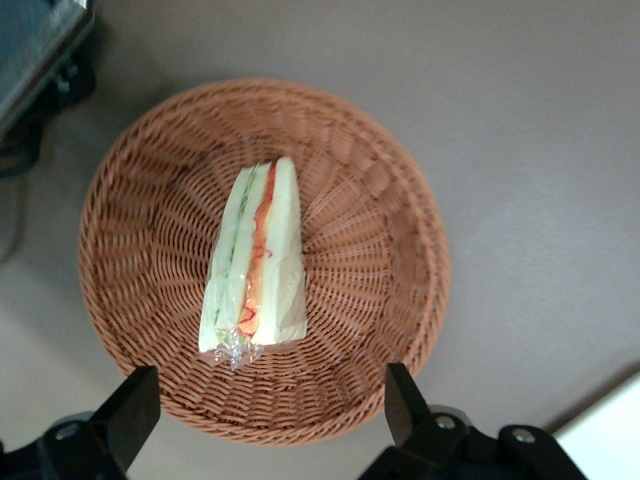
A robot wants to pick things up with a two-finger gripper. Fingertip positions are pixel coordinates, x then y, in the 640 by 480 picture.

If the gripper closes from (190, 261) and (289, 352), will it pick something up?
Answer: No

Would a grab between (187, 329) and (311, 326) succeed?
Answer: Yes

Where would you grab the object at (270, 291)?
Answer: [[186, 287], [306, 310]]

